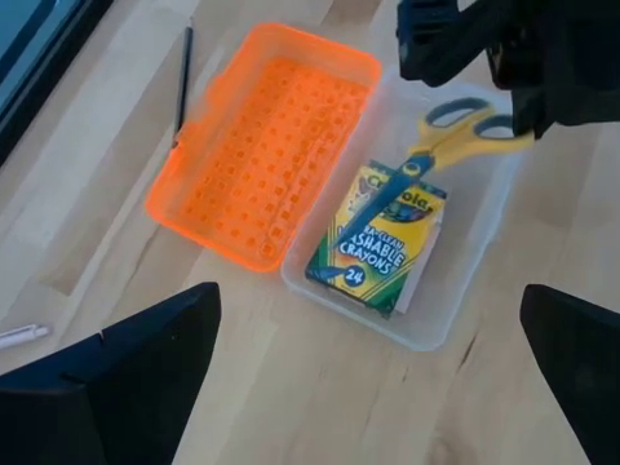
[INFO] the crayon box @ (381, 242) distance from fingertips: 21 cm
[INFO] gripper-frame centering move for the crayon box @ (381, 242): 3 cm to the right; 6 cm down
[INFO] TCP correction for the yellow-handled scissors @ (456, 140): 8 cm to the right; 2 cm up
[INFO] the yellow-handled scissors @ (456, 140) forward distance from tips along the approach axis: 20 cm
